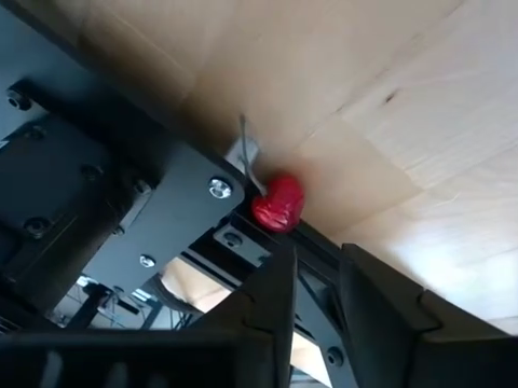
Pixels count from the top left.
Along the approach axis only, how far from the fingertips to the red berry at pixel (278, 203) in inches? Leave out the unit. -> 1.7
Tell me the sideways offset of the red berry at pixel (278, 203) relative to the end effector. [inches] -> left: 0.4
